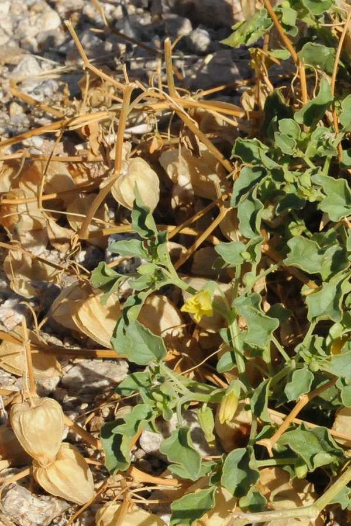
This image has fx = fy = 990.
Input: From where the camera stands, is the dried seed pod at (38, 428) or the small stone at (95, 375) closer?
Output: dried seed pod
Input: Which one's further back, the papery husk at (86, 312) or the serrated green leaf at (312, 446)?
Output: papery husk
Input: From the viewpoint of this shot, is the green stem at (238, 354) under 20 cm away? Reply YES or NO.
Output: NO
